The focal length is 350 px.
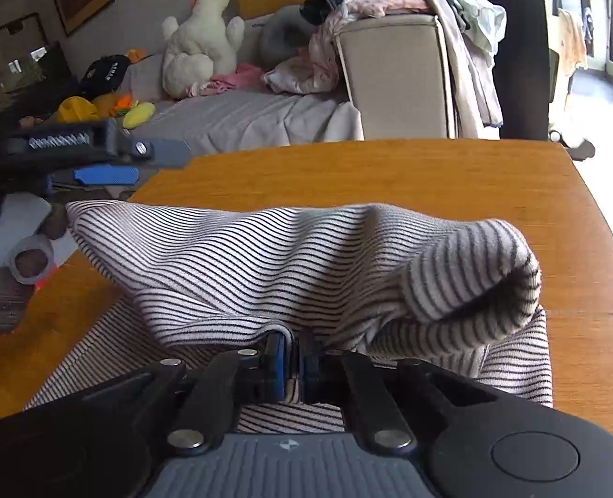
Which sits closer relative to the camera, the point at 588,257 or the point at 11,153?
the point at 11,153

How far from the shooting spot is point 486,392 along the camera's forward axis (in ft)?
0.226

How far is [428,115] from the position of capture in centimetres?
73.4

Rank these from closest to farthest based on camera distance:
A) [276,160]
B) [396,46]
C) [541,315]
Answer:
[541,315]
[276,160]
[396,46]

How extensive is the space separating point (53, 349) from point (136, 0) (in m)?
2.232

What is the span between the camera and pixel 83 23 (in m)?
1.767

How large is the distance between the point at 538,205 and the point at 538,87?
3.632 ft

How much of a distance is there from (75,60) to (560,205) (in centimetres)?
303.0

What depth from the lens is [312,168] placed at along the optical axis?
395 mm

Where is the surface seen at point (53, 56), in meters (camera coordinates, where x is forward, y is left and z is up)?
(1.962, 2.020, 1.583)

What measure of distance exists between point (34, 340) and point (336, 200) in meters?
0.338

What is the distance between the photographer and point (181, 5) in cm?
152.0

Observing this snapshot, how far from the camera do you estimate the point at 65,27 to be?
182.3cm

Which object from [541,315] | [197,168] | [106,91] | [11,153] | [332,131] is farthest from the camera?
[106,91]

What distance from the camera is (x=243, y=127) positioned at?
94.1 cm

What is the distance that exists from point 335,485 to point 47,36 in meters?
3.410

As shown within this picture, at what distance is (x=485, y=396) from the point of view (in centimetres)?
6.8

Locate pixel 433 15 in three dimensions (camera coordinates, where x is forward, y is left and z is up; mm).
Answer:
(645, -301, 540)

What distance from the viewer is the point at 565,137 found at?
4.004 ft

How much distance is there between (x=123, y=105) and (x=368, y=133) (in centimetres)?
153.7

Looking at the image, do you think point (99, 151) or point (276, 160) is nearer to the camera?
point (99, 151)

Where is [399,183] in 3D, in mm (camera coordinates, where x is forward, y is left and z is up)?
(330, -91, 63)

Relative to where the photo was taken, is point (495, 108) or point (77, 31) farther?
point (77, 31)
